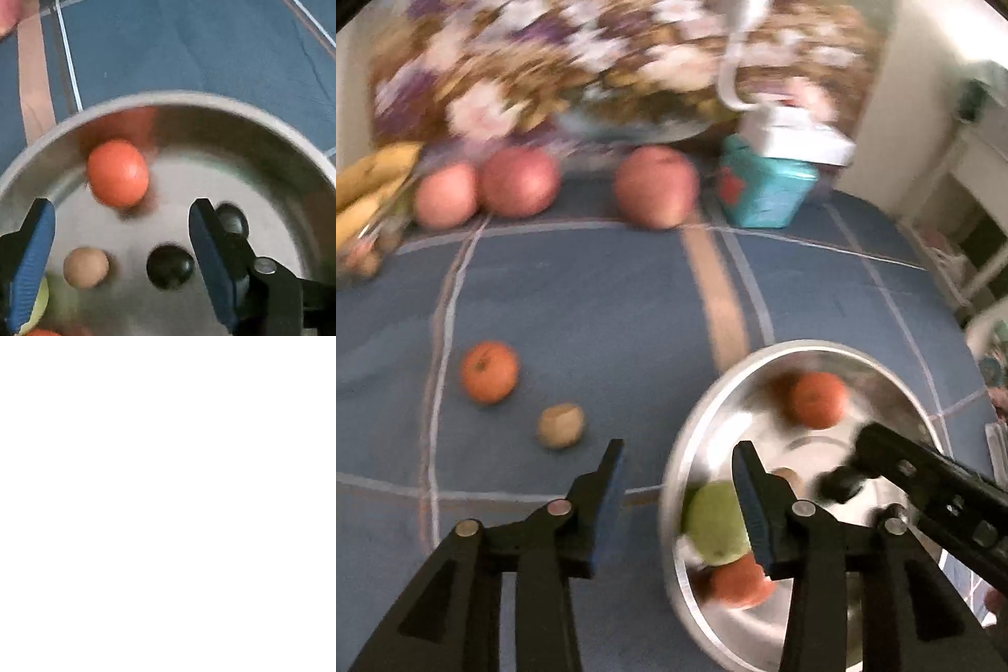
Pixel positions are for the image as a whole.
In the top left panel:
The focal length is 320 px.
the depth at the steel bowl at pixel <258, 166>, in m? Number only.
0.180

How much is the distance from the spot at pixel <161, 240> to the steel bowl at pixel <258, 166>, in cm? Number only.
7.1

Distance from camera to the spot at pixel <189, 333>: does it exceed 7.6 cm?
yes

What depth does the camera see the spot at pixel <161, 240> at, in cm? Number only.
18.5

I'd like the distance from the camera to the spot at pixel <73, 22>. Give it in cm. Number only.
24.5

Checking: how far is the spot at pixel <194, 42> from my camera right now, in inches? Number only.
8.7

